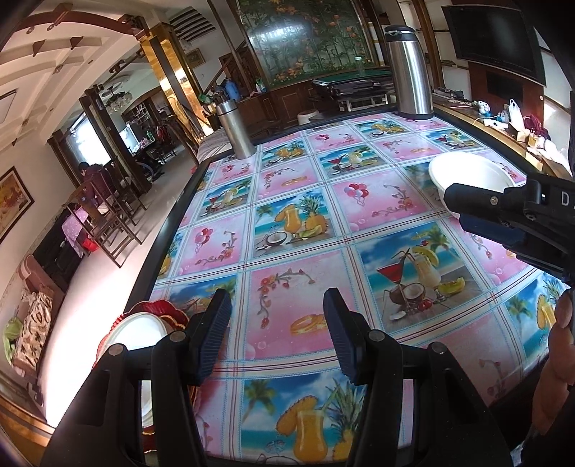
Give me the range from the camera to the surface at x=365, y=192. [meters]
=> 0.335
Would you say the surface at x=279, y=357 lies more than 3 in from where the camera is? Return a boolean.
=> True
